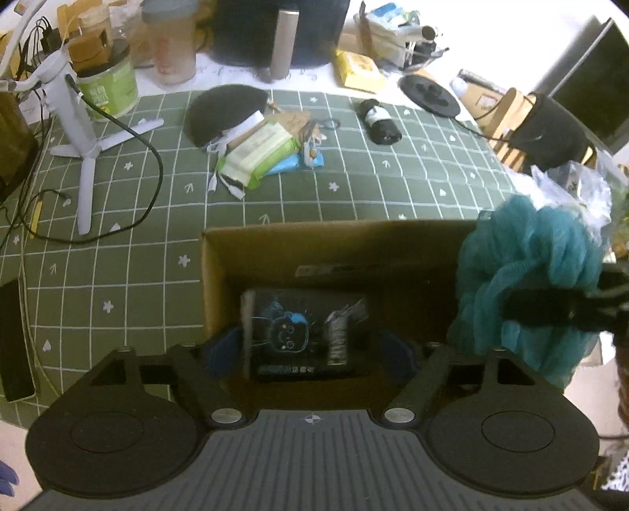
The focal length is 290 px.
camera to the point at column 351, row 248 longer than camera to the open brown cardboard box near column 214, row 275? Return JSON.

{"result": true}

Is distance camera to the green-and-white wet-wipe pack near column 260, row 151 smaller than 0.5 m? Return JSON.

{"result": true}

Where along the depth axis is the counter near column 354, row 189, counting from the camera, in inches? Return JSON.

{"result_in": 15.5}

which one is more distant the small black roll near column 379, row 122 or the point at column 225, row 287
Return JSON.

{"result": "small black roll near column 379, row 122"}

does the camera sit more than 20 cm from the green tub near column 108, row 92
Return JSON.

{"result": true}

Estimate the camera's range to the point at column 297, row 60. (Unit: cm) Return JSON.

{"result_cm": 45.9}

